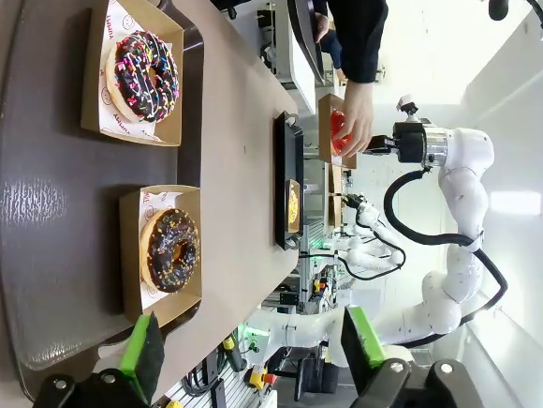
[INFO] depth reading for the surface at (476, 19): 3.41 meters
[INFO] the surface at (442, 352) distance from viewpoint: 3.75 meters
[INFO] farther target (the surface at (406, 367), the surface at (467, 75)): the surface at (467, 75)
